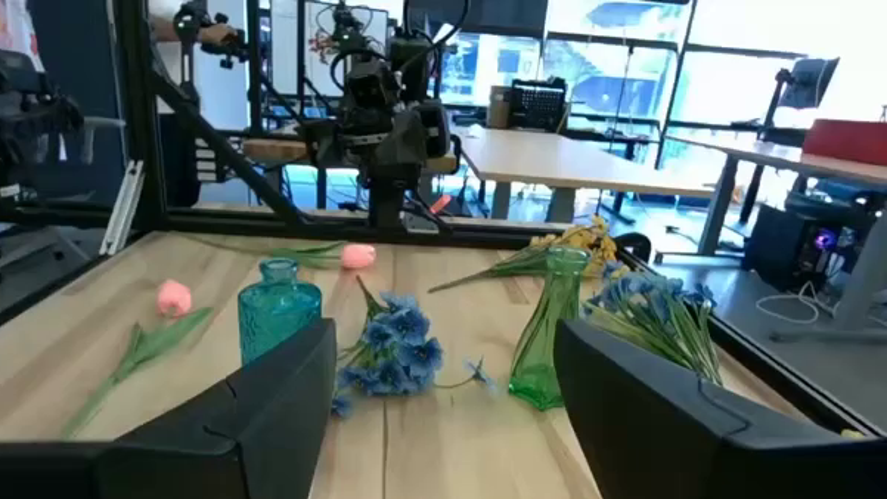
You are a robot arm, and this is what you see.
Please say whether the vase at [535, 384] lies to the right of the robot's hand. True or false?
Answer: true
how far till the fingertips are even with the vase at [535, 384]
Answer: 9.4 inches
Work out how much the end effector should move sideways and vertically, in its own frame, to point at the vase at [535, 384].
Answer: right 3.6 inches and down 7.0 inches
